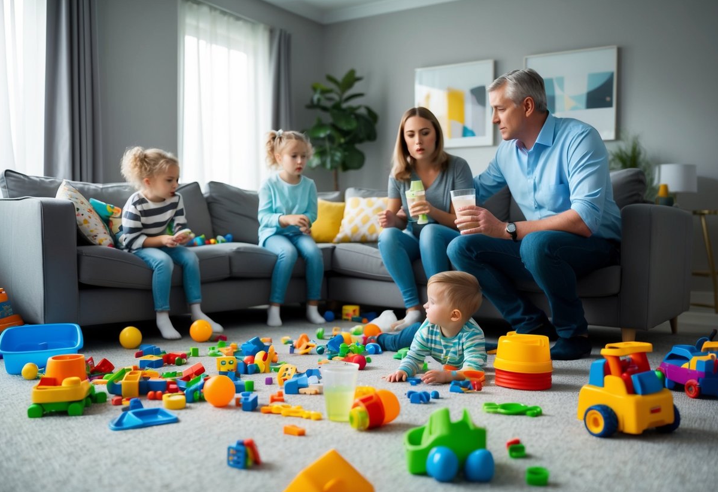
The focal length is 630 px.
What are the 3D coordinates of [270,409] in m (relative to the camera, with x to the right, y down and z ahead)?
(-0.24, 0.45, 1.73)

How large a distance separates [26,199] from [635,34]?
4.59m

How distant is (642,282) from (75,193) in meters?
2.62

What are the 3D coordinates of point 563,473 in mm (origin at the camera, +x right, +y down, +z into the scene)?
(419, 466, 1286)

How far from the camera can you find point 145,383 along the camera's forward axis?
1902 millimetres

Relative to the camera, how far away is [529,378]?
1.99 metres

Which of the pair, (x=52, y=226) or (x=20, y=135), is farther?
(x=20, y=135)

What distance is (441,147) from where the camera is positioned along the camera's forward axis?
319 cm

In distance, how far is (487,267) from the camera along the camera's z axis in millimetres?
2706

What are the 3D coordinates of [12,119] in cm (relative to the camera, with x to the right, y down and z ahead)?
(-222, -81, 403)

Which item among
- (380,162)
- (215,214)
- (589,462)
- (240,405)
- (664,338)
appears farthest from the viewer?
(380,162)

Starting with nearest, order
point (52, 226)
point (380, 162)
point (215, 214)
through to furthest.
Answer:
point (52, 226) < point (215, 214) < point (380, 162)

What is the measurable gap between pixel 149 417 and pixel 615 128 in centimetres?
461

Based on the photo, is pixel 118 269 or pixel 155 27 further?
pixel 155 27

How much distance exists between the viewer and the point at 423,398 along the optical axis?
71.6 inches

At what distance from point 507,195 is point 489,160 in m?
2.27

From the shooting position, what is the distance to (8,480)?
4.10 ft

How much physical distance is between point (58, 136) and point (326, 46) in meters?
3.32

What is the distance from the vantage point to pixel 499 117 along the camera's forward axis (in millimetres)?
2567

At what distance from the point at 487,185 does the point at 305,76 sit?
4.01 metres

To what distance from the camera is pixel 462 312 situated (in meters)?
2.11

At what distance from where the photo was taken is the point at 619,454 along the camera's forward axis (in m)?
1.40

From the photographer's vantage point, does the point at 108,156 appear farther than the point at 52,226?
Yes
